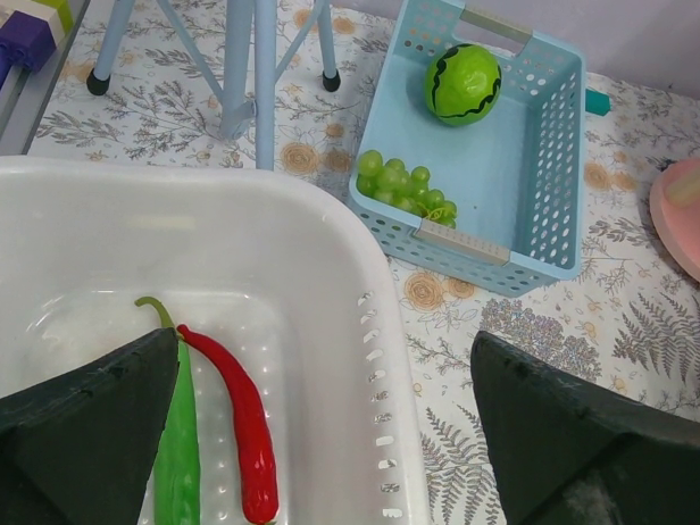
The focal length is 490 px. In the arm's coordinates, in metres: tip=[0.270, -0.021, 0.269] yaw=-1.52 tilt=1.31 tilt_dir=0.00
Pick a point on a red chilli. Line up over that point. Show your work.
Red chilli: at (241, 421)
Spot straight below the gripper: (254, 434)
Offset right in the picture ~ -0.010 m
Offset up in the picture ~ 0.009 m
Picture right, in the arm's axes = (cos(yaw), sin(yaw)) = (cos(-1.52), sin(-1.52)) = (0.051, -0.999)
Picture up, in the arm's axes = (-sin(yaw), cos(yaw)) = (0.999, 0.051)
Move = offset right * picture right + offset up * picture up = -0.010 * (0.051, -0.999) + 0.009 * (0.999, 0.051) = (0.008, 0.010) m
Target = tip + move = (0.270, -0.021) + (0.008, 0.010) = (0.278, -0.011) m
Length of the move = sqrt(0.008**2 + 0.010**2) = 0.013 m
Lined up already (within 0.02 m)? 0.013 < 0.02, so yes
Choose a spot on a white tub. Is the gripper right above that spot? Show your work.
White tub: at (184, 193)
Spot straight below the gripper: (254, 434)
Offset right in the picture ~ -0.061 m
Offset up in the picture ~ 0.132 m
Picture right, in the arm's axes = (cos(yaw), sin(yaw)) = (cos(-1.52), sin(-1.52)) = (0.051, -0.999)
Picture up, in the arm's axes = (-sin(yaw), cos(yaw)) = (0.999, 0.051)
Move = offset right * picture right + offset up * picture up = -0.061 * (0.051, -0.999) + 0.132 * (0.999, 0.051) = (0.129, 0.068) m
Target = tip + move = (0.270, -0.021) + (0.129, 0.068) = (0.399, 0.047) m
Length of the move = sqrt(0.129**2 + 0.068**2) = 0.146 m
Lined up (within 0.02 m)? 0.146 >= 0.02, so no
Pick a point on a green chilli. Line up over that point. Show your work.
Green chilli: at (178, 477)
Spot straight below the gripper: (254, 434)
Offset right in the picture ~ -0.050 m
Offset up in the picture ~ -0.031 m
Picture right, in the arm's axes = (cos(yaw), sin(yaw)) = (cos(-1.52), sin(-1.52)) = (0.051, -0.999)
Picture up, in the arm's axes = (-sin(yaw), cos(yaw)) = (0.999, 0.051)
Move = offset right * picture right + offset up * picture up = -0.050 * (0.051, -0.999) + (-0.031) * (0.999, 0.051) = (-0.034, 0.048) m
Target = tip + move = (0.270, -0.021) + (-0.034, 0.048) = (0.236, 0.027) m
Length of the move = sqrt((-0.034)**2 + 0.048**2) = 0.059 m
Lined up already (within 0.02 m)? 0.059 >= 0.02, so no
